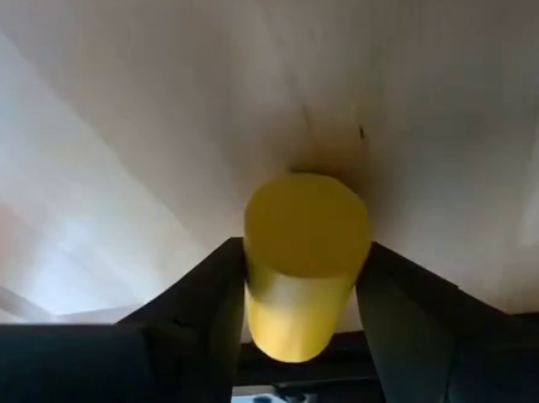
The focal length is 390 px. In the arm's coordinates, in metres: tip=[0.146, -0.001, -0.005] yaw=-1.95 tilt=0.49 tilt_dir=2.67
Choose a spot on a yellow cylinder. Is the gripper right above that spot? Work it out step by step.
Yellow cylinder: at (306, 239)
Spot straight below the gripper: (291, 258)
Error right in the picture ~ 0.002 m
Error up in the picture ~ 0.021 m
Picture right, in the arm's axes = (cos(yaw), sin(yaw)) = (cos(-1.95), sin(-1.95)) = (-0.370, -0.929)
Picture up, in the arm's axes = (-sin(yaw), cos(yaw)) = (0.929, -0.370)
Move = error right * picture right + error up * picture up = 0.002 * (-0.370, -0.929) + 0.021 * (0.929, -0.370) = (0.019, -0.010) m
New position = tip + move = (0.146, -0.001) + (0.019, -0.010) = (0.165, -0.011) m
Distance to move = sqrt(0.019**2 + (-0.010)**2) = 0.021 m
Lined up (within 0.02 m)? 0.021 >= 0.02, so no
